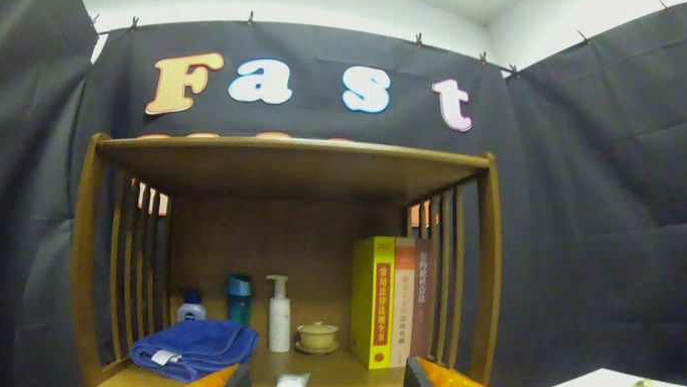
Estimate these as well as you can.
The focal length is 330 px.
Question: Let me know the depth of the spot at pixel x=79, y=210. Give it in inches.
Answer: 12.9 in.

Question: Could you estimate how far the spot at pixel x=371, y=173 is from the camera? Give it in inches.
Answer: 20.7 in.

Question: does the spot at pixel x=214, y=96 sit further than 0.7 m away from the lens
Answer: Yes.

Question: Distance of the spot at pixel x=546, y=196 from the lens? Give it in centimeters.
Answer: 137.0 cm.

